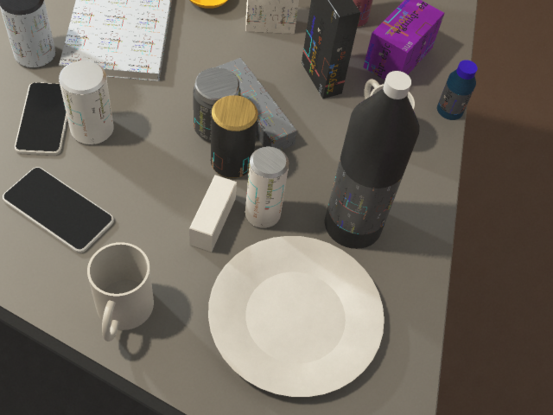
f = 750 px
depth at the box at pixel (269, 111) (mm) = 1191
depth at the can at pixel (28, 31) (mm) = 1177
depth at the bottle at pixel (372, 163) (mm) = 936
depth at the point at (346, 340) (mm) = 1016
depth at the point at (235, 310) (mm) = 1024
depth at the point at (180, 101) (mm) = 1233
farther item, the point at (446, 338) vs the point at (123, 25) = point at (446, 338)
